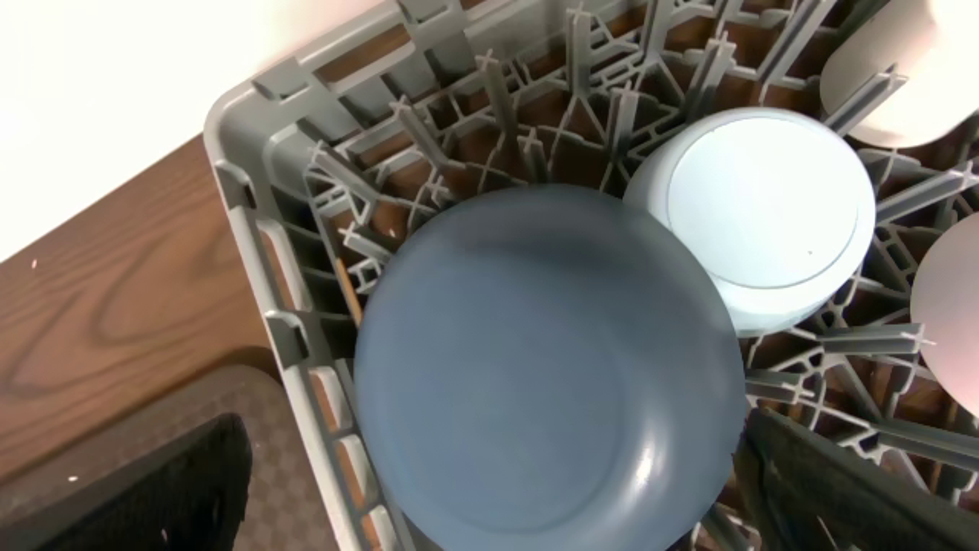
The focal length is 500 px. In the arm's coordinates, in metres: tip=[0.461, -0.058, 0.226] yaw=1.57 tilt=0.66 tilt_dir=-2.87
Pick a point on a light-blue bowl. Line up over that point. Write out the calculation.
Light-blue bowl: at (551, 368)
Going straight down, the gripper lands at: (541, 411)
Gap right in the image ≈ 0.005 m
Gap up in the image ≈ 0.018 m
Image right, in the arm's axes = (cos(yaw), sin(yaw)) = (cos(1.57), sin(1.57)) = (0.001, 1.000)
Image up, in the arm's axes = (-sin(yaw), cos(yaw)) = (-1.000, 0.001)
Move = gap right × image right + gap up × image up = 0.005 × (0.001, 1.000) + 0.018 × (-1.000, 0.001) = (-0.018, 0.005) m
Goal = tip + move = (0.461, -0.058) + (-0.018, 0.005) = (0.443, -0.053) m
Length of the move = √((-0.018)² + 0.005²) = 0.019 m
Already lined up (within 0.02 m)? 0.019 < 0.02, so yes
